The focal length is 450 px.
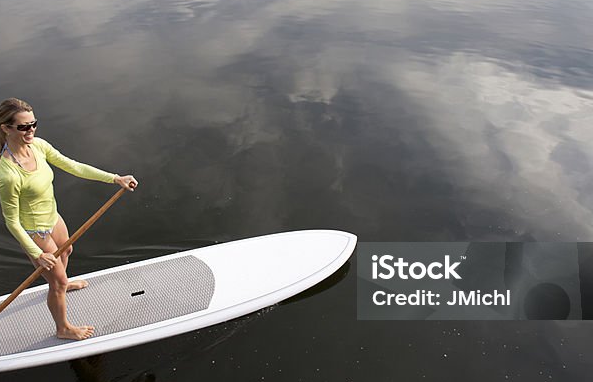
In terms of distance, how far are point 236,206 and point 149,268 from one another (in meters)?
1.86

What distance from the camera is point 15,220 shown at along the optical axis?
364 cm

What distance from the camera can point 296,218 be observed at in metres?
7.21

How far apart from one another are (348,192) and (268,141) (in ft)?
6.46

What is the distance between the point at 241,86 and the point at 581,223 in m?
7.15

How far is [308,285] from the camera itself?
594cm

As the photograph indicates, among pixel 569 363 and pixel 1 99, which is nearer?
pixel 569 363

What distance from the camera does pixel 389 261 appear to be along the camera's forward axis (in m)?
6.72

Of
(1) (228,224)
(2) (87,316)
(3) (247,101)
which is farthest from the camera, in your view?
(3) (247,101)

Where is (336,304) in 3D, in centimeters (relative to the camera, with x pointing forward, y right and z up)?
(603, 50, -149)

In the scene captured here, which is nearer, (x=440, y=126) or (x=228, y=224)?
(x=228, y=224)

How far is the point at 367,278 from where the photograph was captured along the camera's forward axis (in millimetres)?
6413

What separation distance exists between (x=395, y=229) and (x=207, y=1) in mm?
11736

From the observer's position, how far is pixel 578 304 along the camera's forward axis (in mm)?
6365

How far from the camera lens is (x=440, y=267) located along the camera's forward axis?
670cm

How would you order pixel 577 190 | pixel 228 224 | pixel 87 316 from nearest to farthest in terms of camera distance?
pixel 87 316 < pixel 228 224 < pixel 577 190

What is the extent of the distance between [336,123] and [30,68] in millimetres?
7698

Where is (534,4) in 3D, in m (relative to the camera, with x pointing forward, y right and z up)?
(17.12, 8.76, 6.96)

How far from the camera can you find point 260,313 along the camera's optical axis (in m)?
5.77

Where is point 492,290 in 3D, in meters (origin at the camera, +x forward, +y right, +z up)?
(6.41, 2.64, -1.34)

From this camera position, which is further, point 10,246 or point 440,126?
point 440,126

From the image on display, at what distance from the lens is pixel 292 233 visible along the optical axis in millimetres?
6543

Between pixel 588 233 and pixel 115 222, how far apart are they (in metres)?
7.32
